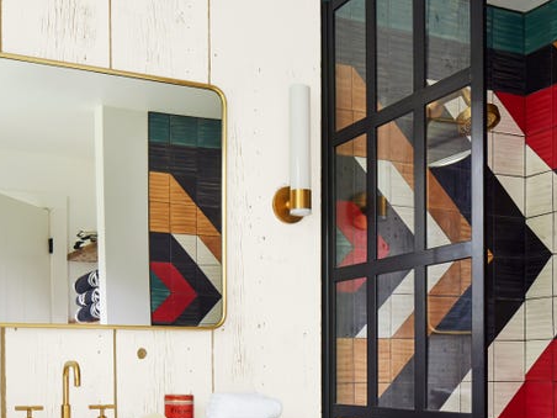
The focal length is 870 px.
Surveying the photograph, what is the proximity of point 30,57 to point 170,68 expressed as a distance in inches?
15.9

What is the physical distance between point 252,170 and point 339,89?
39cm

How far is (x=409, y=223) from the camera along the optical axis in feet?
7.86

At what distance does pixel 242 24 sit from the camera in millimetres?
2726

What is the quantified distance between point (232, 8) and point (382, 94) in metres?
0.55

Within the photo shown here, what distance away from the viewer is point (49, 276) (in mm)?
2326

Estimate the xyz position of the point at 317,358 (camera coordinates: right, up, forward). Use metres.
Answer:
(0.12, -0.47, 2.69)

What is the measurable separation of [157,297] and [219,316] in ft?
0.67

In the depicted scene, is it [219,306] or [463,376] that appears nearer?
[463,376]

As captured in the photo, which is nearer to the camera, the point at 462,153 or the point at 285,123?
the point at 462,153

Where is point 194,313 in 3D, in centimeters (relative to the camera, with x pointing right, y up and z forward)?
(-25, -31, 251)

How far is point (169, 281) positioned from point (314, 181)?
1.95ft

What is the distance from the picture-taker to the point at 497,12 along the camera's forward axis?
3.31 metres

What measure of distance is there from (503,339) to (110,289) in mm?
1518

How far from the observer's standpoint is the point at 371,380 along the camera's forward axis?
8.21ft

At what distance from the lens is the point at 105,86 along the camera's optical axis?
249cm

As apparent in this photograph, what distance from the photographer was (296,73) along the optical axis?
110 inches

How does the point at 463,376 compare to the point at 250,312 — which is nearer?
the point at 463,376

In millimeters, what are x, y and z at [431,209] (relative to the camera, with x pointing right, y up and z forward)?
(409, -1, 2309)

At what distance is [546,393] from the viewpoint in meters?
3.07

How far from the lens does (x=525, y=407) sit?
3153 mm
